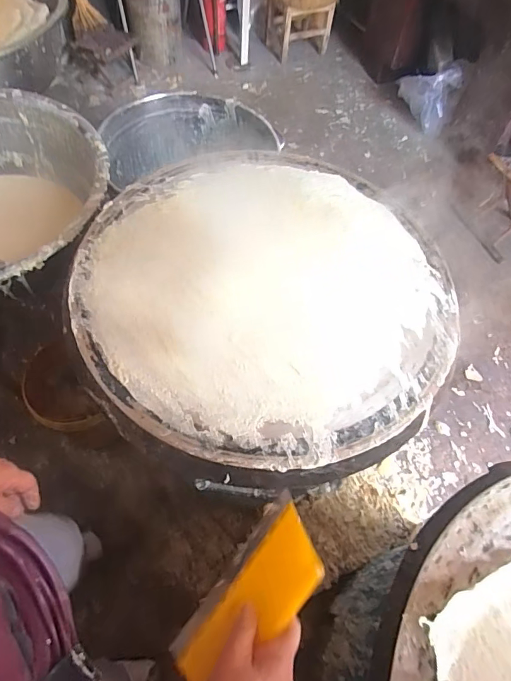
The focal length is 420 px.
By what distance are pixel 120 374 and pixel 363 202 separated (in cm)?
55.5

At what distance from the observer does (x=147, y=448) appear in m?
0.582

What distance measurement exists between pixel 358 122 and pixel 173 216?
1803mm

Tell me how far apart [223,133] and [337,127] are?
101.2 centimetres

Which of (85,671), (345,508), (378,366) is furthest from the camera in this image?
(345,508)

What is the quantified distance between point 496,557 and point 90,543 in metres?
0.920

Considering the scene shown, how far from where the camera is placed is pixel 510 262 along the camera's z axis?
1.682 metres

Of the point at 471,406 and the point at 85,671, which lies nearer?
the point at 85,671

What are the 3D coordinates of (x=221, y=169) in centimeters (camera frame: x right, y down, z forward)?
(-6.7, -33.3, 81.0)

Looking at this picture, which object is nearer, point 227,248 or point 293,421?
point 293,421

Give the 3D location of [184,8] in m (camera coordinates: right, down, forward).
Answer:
(-0.377, -1.770, 2.172)

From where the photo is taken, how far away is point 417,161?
6.481ft

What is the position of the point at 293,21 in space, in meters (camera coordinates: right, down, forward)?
(0.214, -1.787, 2.269)

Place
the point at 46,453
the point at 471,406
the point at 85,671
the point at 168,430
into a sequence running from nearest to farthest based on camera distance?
the point at 85,671, the point at 168,430, the point at 46,453, the point at 471,406

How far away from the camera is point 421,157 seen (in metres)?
1.971

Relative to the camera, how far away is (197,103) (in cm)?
131.9

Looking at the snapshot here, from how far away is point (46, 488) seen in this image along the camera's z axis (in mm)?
1198

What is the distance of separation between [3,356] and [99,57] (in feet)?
5.469

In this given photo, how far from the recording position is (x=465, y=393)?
4.773 ft

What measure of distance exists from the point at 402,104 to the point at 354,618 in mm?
2242

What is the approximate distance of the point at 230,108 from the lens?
52.31 inches

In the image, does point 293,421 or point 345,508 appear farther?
point 345,508

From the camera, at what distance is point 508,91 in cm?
173.6
